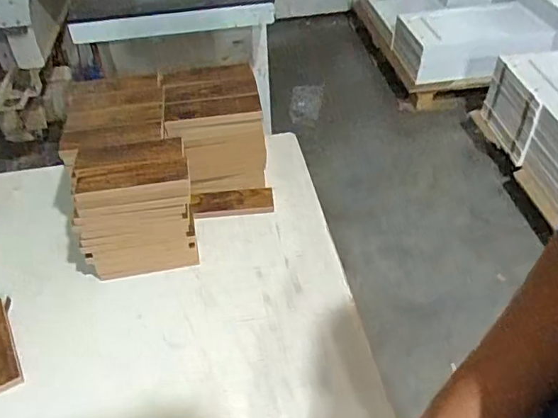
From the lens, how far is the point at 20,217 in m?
1.005

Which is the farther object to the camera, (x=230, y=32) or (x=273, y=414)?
(x=230, y=32)

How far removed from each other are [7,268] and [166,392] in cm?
38.7

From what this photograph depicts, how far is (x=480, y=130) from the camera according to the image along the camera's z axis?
256.2cm

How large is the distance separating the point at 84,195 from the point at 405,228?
1.647 metres

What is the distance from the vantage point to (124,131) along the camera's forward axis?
2.924ft

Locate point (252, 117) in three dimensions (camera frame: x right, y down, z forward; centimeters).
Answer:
(-4.7, -16.3, 94.5)

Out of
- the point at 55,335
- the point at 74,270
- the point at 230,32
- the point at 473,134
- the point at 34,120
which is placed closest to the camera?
the point at 55,335

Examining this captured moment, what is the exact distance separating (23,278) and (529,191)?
6.162 ft

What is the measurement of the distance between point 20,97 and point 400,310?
1.592 meters

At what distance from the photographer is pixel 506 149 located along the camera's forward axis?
236.3cm

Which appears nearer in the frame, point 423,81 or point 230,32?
point 230,32

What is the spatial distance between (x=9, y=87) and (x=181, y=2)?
76.5cm

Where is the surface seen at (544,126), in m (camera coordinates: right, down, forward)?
(1.049, -0.327, 2.155)

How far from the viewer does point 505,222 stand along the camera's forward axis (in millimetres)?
2267

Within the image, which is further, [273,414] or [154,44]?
[154,44]

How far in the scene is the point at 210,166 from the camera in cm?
100.5

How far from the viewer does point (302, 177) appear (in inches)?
45.01

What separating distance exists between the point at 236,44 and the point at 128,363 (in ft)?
4.140

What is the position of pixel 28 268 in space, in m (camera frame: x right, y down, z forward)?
(-0.448, 0.106, 0.923)

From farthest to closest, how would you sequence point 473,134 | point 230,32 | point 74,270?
point 473,134, point 230,32, point 74,270

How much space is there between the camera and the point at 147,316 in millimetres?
854

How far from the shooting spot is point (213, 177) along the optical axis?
1.026 meters
